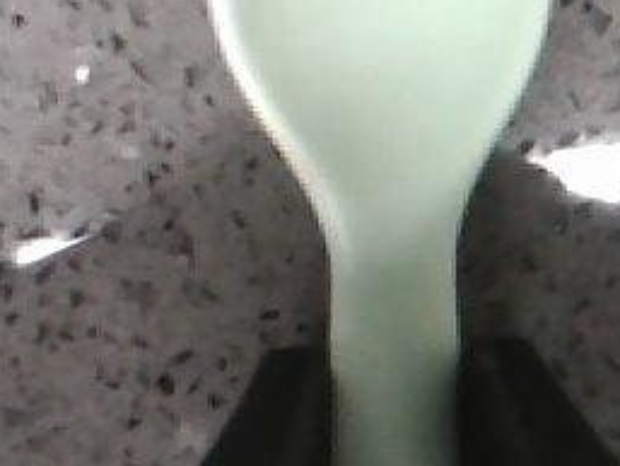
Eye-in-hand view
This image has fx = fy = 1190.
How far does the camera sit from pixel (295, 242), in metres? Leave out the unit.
0.121
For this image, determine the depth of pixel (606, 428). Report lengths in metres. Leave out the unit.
0.125
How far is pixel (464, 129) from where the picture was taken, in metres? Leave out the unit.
0.108
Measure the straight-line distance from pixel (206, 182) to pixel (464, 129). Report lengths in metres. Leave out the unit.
0.028
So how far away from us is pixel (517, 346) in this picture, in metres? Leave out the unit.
0.117
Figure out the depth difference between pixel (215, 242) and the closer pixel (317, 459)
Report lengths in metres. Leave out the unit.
0.022
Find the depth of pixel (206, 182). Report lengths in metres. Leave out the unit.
0.120
